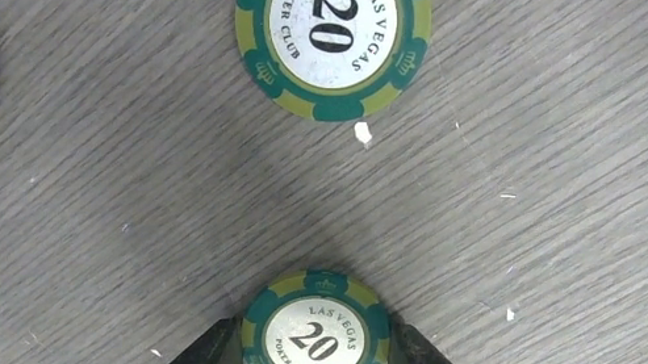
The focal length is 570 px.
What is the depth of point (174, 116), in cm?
12.6
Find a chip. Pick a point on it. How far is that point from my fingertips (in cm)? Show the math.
Where the fingertips would meet: pixel (309, 335), depth: about 14.9 cm
Chip: pixel (331, 4), depth: about 11.3 cm
Ahead = object depth - fingertip depth = 11.3 - 14.9 = -3.6 cm
Right of the fingertips: about 0.5 cm
Down from the fingertips: about -7.1 cm
Distance = sqrt(ahead^2 + right^2 + down^2) = sqrt((-3.6)^2 + 0.5^2 + (-7.1)^2) = 8.0 cm
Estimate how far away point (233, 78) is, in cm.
12.2
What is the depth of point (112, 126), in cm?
12.7
